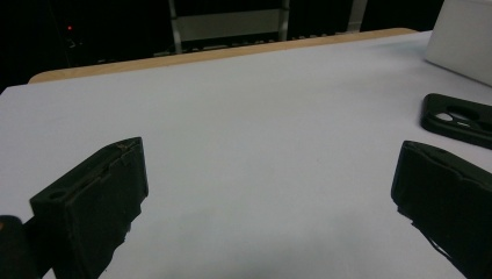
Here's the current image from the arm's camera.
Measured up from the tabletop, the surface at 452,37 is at 45 mm.
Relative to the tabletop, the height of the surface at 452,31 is 52 mm.
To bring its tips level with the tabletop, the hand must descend 74 mm.
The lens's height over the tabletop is 151 mm.
